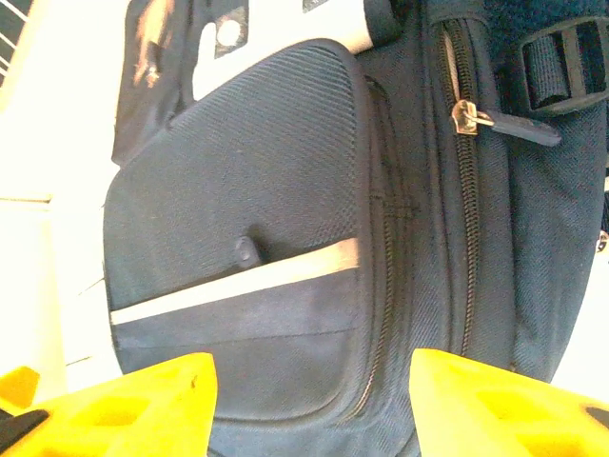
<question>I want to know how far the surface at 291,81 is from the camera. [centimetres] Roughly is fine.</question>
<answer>16 centimetres.</answer>
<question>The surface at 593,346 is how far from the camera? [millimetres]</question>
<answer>172 millimetres.</answer>
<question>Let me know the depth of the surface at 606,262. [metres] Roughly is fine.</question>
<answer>0.17 metres.</answer>
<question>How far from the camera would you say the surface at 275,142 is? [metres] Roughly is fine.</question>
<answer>0.16 metres.</answer>
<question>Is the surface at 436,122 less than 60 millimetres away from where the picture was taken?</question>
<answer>No.</answer>
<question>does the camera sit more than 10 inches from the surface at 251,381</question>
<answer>No.</answer>
